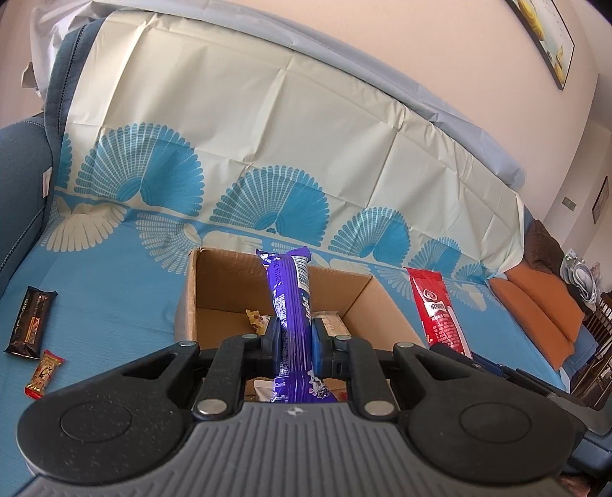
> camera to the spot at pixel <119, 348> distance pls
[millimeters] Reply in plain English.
The z-distance from the camera to the spot at pixel <119, 348> is 295 mm.
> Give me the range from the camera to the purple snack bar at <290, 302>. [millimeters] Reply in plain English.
Along the camera's viewing axis, the purple snack bar at <290, 302> is 144 mm out.
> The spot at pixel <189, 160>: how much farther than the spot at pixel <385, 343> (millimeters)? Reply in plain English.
Along the optical axis, the spot at pixel <189, 160> lies beyond the spot at pixel <385, 343> by 108 mm.
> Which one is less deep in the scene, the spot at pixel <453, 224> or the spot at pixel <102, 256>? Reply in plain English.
Between the spot at pixel <102, 256> and the spot at pixel <453, 224>, the nearer to the camera turns out to be the spot at pixel <102, 256>.
